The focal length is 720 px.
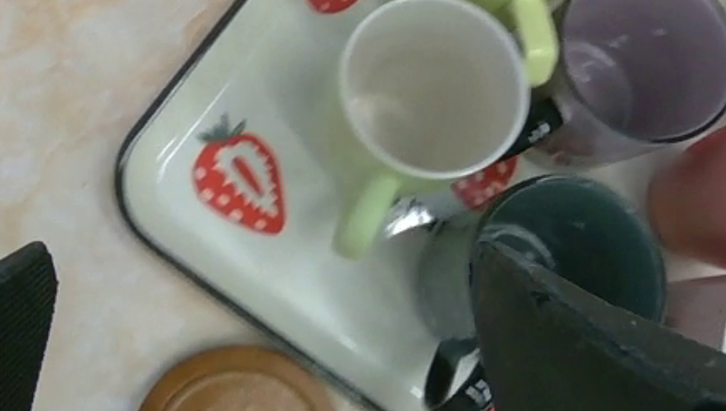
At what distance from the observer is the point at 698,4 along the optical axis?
1.189 feet

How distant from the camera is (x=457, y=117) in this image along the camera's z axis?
34.9 centimetres

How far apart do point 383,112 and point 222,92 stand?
0.092 m

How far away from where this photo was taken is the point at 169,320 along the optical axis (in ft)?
1.207

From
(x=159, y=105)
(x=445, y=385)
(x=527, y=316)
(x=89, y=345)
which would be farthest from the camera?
(x=159, y=105)

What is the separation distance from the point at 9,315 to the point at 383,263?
0.954 feet

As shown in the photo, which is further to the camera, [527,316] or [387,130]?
[387,130]

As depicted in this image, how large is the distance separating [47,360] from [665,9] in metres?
0.357

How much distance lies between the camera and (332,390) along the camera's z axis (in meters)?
0.382

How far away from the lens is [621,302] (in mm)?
350

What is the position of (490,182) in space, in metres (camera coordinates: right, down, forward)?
(0.069, -0.014, 0.417)

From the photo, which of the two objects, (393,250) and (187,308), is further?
(393,250)

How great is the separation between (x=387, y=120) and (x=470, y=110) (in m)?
0.047

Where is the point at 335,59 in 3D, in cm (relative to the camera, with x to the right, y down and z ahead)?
(-1.7, -8.3, 40.8)

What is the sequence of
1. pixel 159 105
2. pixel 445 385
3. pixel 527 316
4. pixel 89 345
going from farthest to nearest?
pixel 159 105, pixel 89 345, pixel 445 385, pixel 527 316

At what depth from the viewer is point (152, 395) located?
0.351 m

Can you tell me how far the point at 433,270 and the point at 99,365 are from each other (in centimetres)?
17.9

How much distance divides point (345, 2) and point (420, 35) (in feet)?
0.318

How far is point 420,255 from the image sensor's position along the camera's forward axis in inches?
15.81

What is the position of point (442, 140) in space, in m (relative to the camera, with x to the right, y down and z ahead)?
(0.037, -0.032, 0.354)

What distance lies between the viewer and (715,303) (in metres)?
0.323

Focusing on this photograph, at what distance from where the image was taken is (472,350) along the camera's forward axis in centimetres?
34.6

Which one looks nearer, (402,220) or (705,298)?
(705,298)
